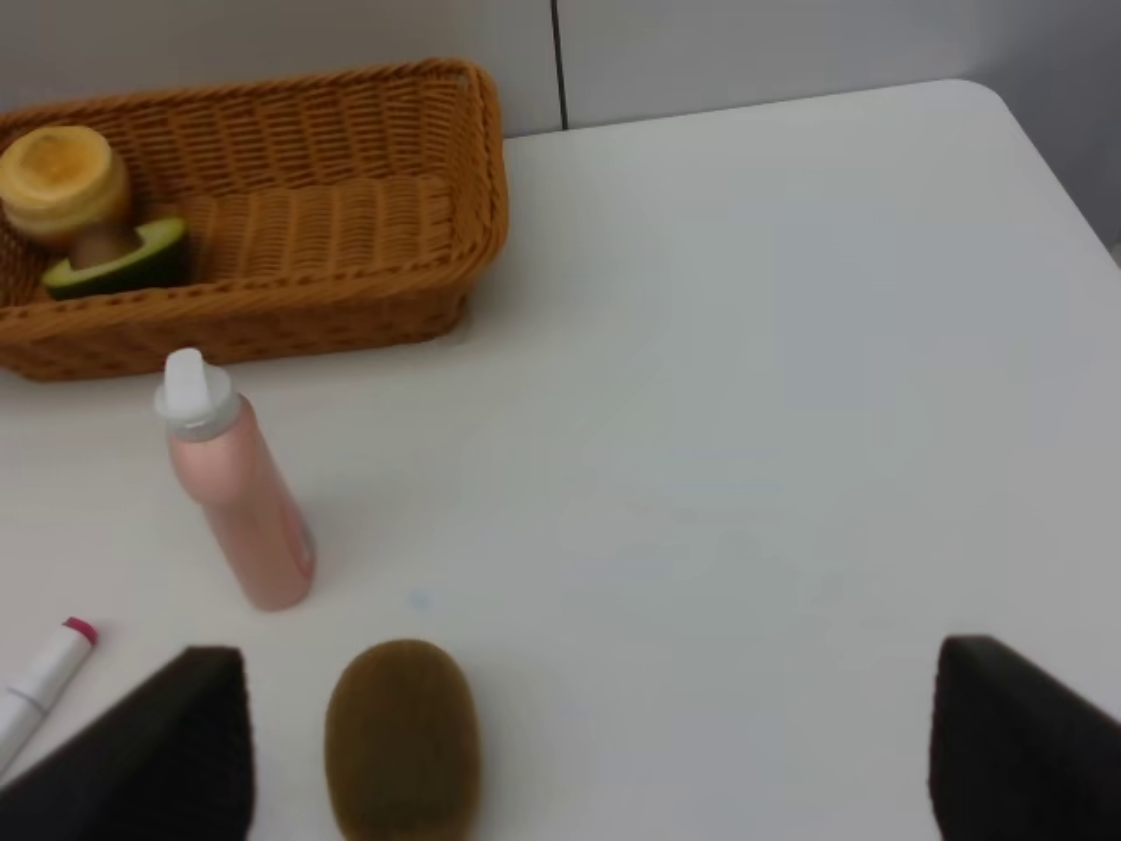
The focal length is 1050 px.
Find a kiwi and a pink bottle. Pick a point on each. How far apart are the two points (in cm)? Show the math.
Kiwi: pixel (401, 736), depth ~ 36.6 cm
Pink bottle: pixel (246, 500), depth ~ 39.0 cm
Gap in the image plane ~ 10.1 cm
Depth gap = 39.0 - 36.6 = 2.4 cm
Total distance = sqrt(gap in the image plane**2 + depth gap**2) = sqrt(10.1**2 + 2.4**2) = 10.4 cm
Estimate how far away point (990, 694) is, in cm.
10.3
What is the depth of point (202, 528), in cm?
47.7
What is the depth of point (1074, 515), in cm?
44.1
